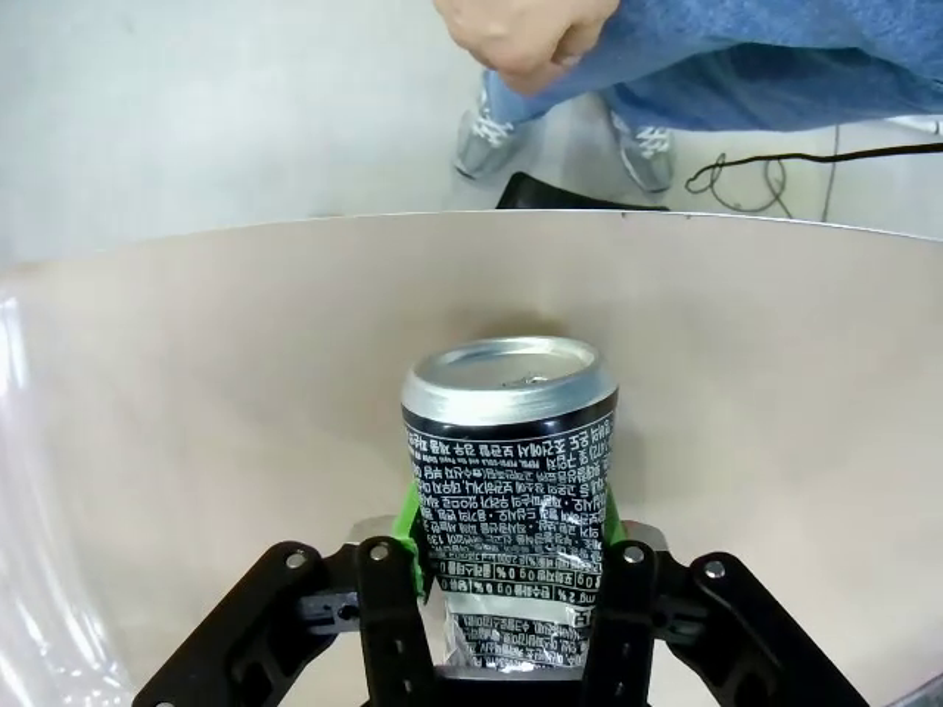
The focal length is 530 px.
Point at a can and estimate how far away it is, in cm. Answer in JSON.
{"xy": [509, 419], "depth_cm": 10.2}
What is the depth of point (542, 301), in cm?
14.3
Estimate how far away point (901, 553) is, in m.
0.18
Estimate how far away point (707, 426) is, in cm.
15.4
